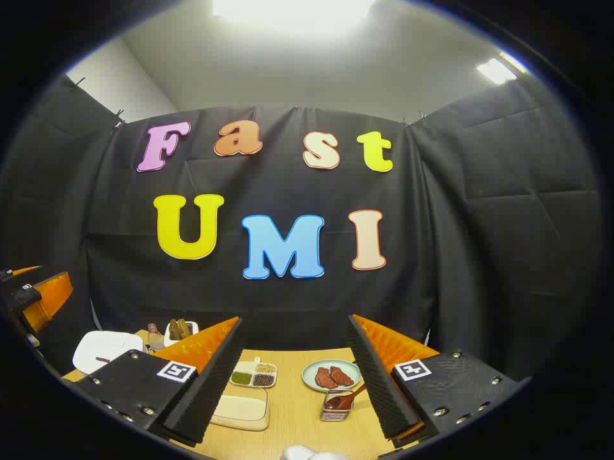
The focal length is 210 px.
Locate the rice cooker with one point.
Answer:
(105, 347)

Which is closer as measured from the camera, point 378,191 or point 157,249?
point 157,249

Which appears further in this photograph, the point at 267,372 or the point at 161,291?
the point at 161,291

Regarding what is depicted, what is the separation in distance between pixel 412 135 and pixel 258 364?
1.598 m

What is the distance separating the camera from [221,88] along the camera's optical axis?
156.1cm

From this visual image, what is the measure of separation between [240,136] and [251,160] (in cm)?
17.4

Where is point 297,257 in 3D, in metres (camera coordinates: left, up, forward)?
(0.038, -0.128, 0.848)

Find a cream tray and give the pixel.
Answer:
(239, 408)

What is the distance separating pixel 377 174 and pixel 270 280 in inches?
31.15

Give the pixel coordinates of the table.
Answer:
(295,414)

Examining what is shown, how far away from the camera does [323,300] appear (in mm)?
840

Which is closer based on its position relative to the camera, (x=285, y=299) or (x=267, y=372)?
(x=267, y=372)

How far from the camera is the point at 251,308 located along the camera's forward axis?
77.9 centimetres

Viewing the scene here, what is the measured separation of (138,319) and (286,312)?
0.742 meters

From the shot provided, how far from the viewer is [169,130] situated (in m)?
0.778

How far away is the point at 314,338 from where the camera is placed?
0.806 metres

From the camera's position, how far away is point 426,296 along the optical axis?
840 millimetres

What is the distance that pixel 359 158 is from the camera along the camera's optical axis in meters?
0.998

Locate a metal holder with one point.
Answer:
(336,408)

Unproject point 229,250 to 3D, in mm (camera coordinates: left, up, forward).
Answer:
(313, -92, 793)

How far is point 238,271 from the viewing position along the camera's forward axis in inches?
31.08
